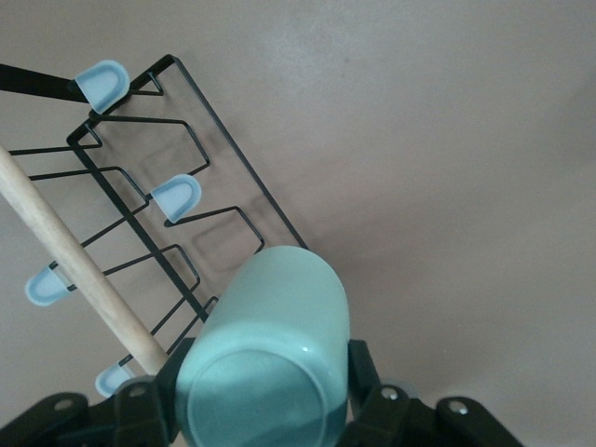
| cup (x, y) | (269, 355) |
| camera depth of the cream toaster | not in frame |
